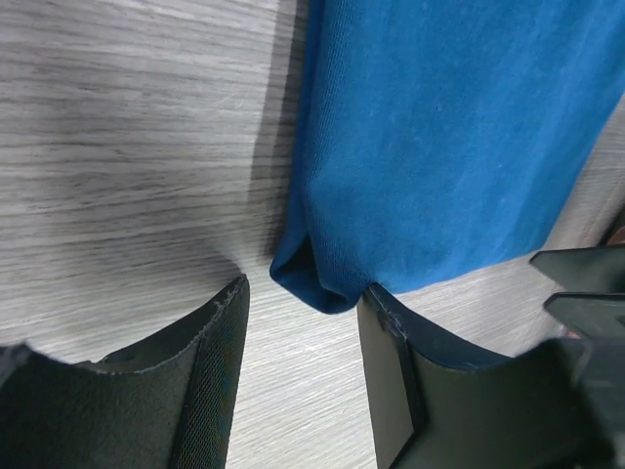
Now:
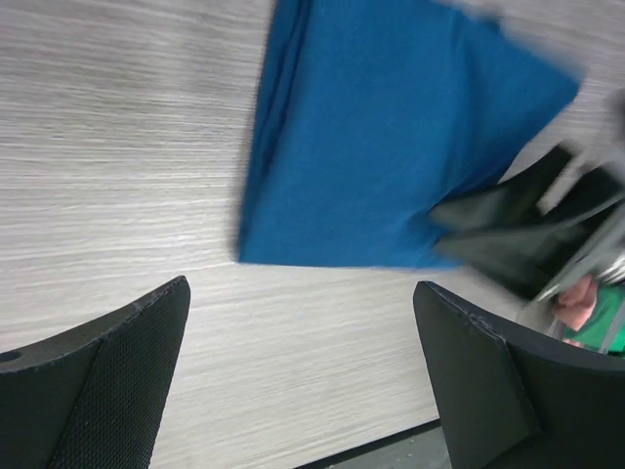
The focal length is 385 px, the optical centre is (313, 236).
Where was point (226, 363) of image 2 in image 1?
hidden
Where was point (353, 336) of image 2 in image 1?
hidden
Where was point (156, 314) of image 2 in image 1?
on the gripper
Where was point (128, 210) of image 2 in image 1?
out of view
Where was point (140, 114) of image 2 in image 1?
out of view
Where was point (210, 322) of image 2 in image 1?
hidden
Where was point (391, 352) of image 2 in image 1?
hidden
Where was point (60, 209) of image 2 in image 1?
out of view
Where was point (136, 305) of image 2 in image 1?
on the gripper
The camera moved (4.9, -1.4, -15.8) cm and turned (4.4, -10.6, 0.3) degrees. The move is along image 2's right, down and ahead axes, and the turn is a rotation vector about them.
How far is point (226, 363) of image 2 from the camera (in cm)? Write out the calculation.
Match in image 1: hidden, so can't triangulate
Depth by eye ≈ 32.6 cm
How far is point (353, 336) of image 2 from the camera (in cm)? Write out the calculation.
Match in image 1: hidden, so can't triangulate
Depth by eye ≈ 37.8 cm
